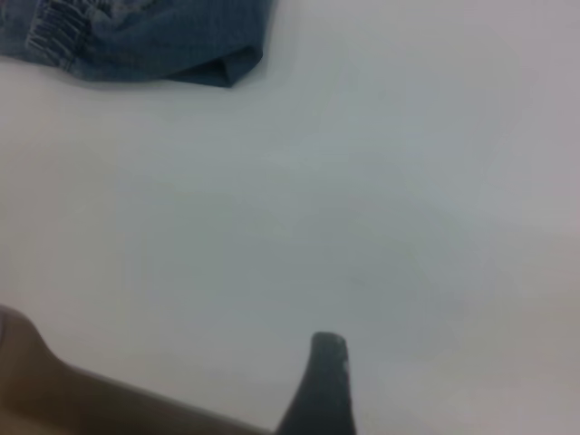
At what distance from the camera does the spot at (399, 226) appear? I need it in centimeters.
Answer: 45 cm.
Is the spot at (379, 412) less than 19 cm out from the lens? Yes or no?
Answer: No.
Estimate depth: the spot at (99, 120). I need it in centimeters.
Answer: 49 cm.
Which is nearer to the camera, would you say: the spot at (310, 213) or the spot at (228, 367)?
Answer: The spot at (228, 367).
